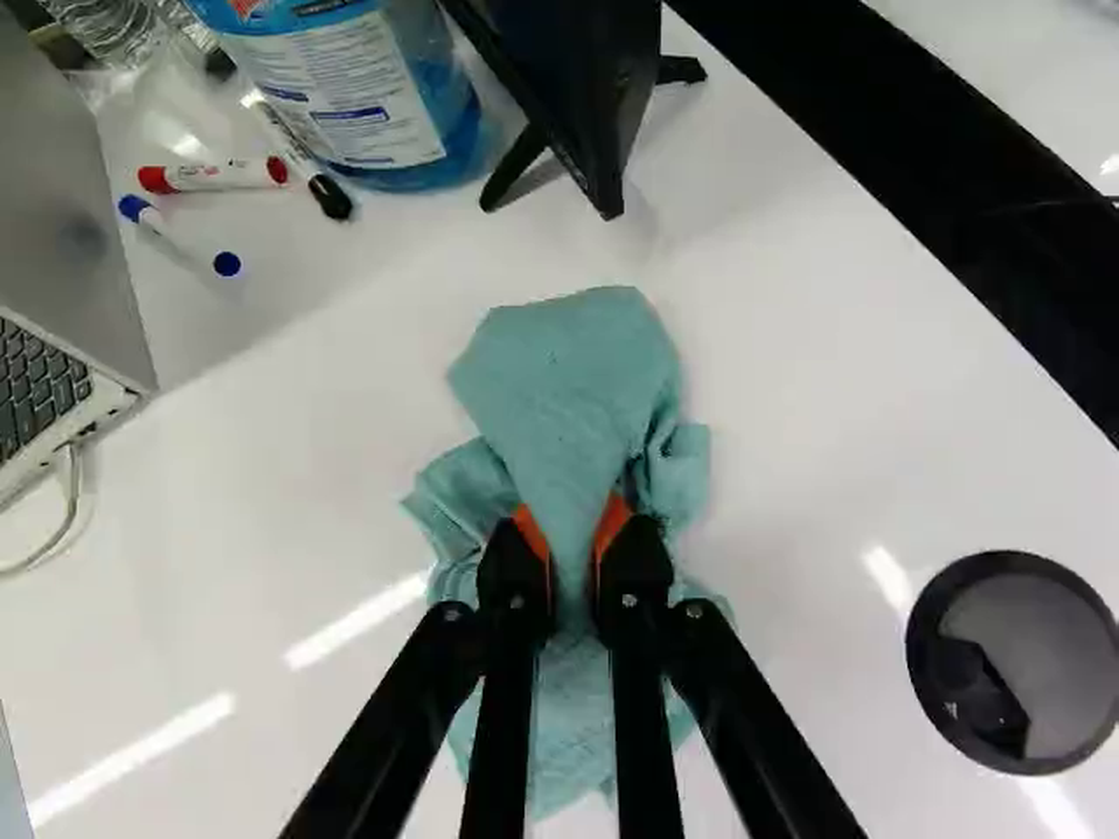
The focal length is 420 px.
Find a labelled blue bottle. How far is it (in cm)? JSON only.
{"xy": [361, 97], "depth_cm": 20.3}
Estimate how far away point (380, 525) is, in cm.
22.6
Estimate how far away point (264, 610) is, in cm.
22.6
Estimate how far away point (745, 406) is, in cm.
20.9
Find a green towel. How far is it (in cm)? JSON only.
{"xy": [569, 378], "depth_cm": 16.3}
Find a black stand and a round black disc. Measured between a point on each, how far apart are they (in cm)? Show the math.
Black stand: pixel (569, 69), depth ≈ 14.2 cm
Round black disc: pixel (1030, 647), depth ≈ 16.9 cm
Gap across the image ≈ 29.0 cm
Depth gap = 16.9 - 14.2 = 2.7 cm
Distance = √(gap across the image² + depth gap²) = √(29.0² + 2.7²) = 29.1 cm
